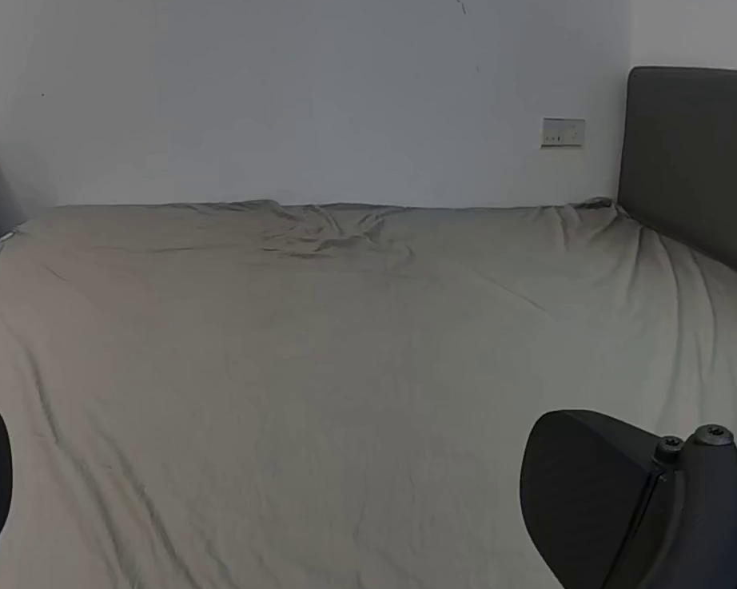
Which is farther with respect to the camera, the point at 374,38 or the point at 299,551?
the point at 374,38

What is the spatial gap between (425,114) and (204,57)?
702 millimetres

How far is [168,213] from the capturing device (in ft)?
4.11

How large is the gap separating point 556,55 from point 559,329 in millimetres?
1000

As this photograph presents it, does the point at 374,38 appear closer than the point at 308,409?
No

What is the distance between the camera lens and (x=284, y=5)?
1.11m

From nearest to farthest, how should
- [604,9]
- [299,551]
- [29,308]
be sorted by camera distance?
[299,551], [29,308], [604,9]

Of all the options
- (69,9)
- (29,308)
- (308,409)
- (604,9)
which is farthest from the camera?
(604,9)

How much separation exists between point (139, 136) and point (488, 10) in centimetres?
117.8

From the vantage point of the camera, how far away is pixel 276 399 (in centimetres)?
60.7

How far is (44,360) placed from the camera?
22.97 inches

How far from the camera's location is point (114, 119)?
1.18 meters

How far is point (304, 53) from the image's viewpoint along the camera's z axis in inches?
46.64

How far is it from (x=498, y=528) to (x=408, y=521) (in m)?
0.09

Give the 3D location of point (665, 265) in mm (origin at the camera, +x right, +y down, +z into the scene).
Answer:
(768, -27, 1041)

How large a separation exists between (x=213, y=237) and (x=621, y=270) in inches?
40.09

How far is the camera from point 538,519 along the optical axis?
9.1 centimetres

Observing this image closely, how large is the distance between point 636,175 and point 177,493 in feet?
5.14

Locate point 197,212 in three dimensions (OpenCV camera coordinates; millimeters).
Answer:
(-510, -238, 1282)

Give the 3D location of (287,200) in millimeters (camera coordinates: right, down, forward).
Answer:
(-251, -290, 1382)

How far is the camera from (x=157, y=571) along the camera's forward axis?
1.161 ft

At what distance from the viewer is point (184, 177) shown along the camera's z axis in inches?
51.06

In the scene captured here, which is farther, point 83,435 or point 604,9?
point 604,9
